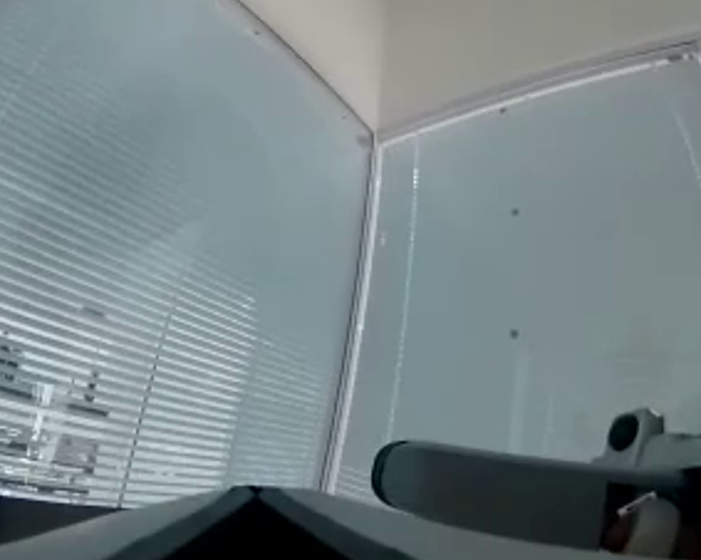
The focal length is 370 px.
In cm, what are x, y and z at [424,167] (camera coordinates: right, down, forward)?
(25.4, -37.5, 126.3)

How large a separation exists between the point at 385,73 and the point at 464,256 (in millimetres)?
954

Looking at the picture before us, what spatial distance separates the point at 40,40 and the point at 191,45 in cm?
36.8

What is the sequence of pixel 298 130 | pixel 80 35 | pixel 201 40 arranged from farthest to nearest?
pixel 298 130, pixel 201 40, pixel 80 35

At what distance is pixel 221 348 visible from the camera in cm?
76.8

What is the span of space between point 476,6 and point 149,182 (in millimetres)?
1521

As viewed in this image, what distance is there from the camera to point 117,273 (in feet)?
1.961

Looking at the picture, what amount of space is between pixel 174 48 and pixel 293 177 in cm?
45.1

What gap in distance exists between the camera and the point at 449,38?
141.9 cm

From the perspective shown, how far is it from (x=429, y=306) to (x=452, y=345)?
0.437 feet

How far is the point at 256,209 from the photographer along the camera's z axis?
0.894 metres

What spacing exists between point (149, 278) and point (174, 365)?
7.19 inches

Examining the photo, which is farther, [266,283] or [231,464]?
[266,283]

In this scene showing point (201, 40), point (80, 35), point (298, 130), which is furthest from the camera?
point (298, 130)

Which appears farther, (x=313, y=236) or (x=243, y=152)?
(x=313, y=236)

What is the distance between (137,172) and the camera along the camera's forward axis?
2.129 feet

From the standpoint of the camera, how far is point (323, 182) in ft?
3.682

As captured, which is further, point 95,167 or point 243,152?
point 243,152

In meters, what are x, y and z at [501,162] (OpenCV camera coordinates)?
(0.459, -0.350, 1.117)

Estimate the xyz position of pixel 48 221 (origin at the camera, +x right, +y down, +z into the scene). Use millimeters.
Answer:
(-504, -111, 500)

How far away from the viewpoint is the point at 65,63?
53.4cm

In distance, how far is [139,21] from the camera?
2.205ft

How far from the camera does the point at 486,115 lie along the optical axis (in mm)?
1208
